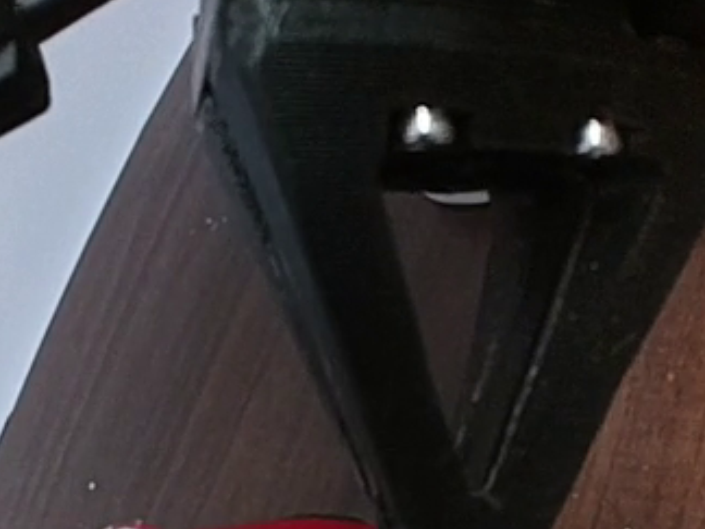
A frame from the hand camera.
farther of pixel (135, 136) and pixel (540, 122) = Pixel (135, 136).
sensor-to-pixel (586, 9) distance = 8.0 centimeters.
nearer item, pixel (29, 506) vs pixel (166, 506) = Pixel (166, 506).
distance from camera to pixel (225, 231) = 35.4 centimeters.
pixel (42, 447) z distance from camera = 37.0 centimeters.
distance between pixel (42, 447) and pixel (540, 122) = 36.6 centimeters.
